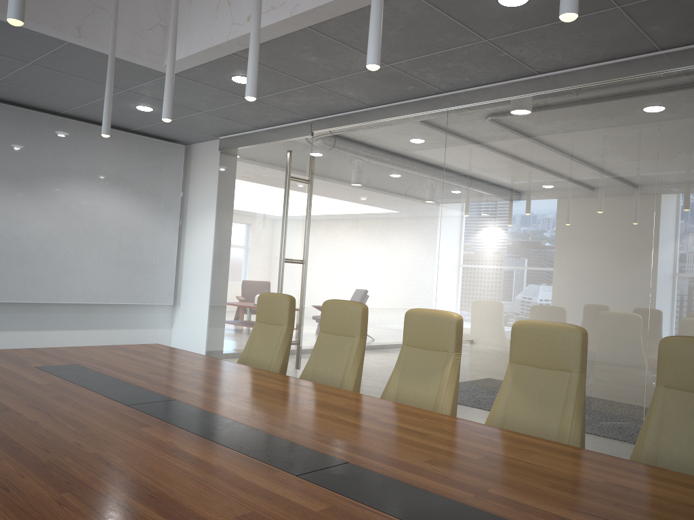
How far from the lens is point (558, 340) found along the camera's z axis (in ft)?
10.8

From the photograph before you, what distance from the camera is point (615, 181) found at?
489 cm

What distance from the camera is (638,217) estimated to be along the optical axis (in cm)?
476

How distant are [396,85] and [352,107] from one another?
96 cm

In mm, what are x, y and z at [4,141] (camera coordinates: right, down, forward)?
(-4270, -1483, 7492)

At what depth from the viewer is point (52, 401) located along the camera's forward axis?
2.86 m

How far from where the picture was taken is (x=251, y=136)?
8301 mm

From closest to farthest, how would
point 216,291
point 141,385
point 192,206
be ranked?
point 141,385 → point 216,291 → point 192,206

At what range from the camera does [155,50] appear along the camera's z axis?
18.7 ft

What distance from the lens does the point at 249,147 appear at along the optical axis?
835 centimetres

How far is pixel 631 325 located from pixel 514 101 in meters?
2.26

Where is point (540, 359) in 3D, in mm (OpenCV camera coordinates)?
(1085, 560, 3370)

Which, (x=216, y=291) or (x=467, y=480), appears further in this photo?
(x=216, y=291)

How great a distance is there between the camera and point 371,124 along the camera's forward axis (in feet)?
22.3

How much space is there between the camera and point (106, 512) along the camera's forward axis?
163 cm

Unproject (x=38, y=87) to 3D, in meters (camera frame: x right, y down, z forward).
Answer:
(-3.50, -1.97, 6.84)

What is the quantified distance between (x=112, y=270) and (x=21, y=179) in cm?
168

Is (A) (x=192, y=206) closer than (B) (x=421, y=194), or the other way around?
(B) (x=421, y=194)

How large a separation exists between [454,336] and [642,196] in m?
2.15

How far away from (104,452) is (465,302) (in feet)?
13.7

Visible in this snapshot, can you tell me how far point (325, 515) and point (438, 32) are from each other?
12.8 ft

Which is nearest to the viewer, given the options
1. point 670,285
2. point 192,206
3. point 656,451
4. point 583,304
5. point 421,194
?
point 656,451

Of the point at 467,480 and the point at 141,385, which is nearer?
the point at 467,480
